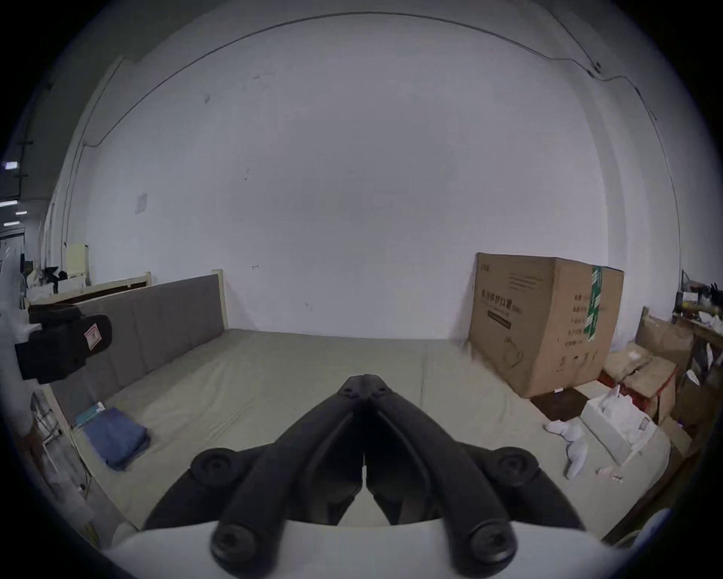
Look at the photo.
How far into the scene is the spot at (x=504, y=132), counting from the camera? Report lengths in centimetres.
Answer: 85.9 centimetres.
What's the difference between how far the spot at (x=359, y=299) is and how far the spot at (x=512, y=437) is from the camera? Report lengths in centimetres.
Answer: 74.8 centimetres.
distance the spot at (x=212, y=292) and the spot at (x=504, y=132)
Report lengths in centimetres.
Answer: 199.3 centimetres.
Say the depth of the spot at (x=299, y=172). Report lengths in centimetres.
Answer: 104.0 centimetres.
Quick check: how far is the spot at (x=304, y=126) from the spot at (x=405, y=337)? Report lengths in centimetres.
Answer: 135.4 centimetres.
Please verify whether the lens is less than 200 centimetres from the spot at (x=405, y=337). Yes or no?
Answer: Yes.
